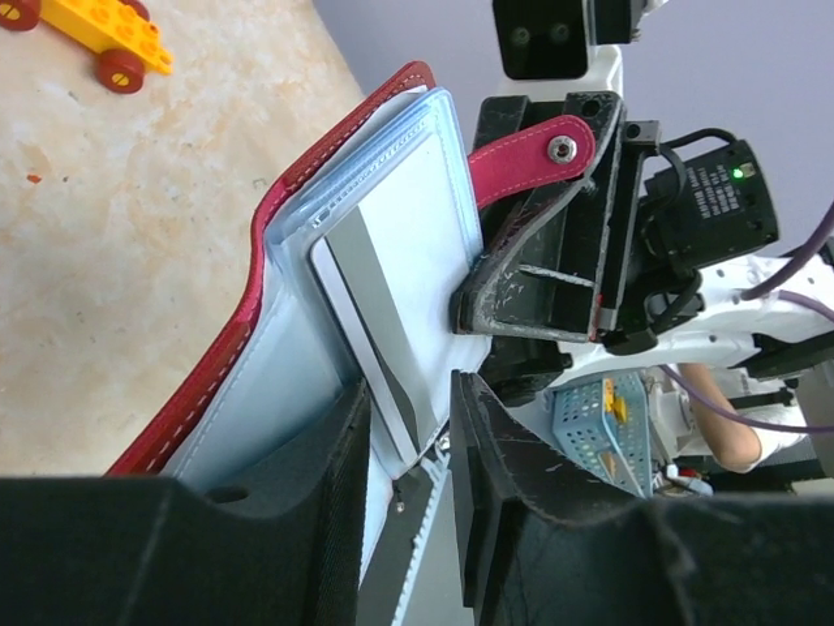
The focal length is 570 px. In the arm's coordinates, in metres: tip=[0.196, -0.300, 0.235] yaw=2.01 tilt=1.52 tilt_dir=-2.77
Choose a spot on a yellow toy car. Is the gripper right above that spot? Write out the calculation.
Yellow toy car: pixel (129, 35)
Going straight down, the gripper lands at: (28, 518)
Offset right in the image ~ -0.064 m, after correcting for the viewing angle (in raw pixels, the point is right of the landing spot)
Offset up in the image ~ 0.280 m
Image right, in the arm's axes = (cos(yaw), sin(yaw)) = (cos(2.01), sin(2.01)) = (-0.425, 0.905)
Image up, in the arm's axes = (-sin(yaw), cos(yaw)) = (-0.905, -0.425)
Move = offset right * image right + offset up * image up = -0.064 * (-0.425, 0.905) + 0.280 * (-0.905, -0.425) = (-0.226, -0.177) m
New position = tip + move = (0.196, -0.300) + (-0.226, -0.177) = (-0.030, -0.477) m
Distance to move = sqrt((-0.226)**2 + (-0.177)**2) = 0.287 m
Lined up (within 0.02 m)? 0.287 >= 0.02, so no
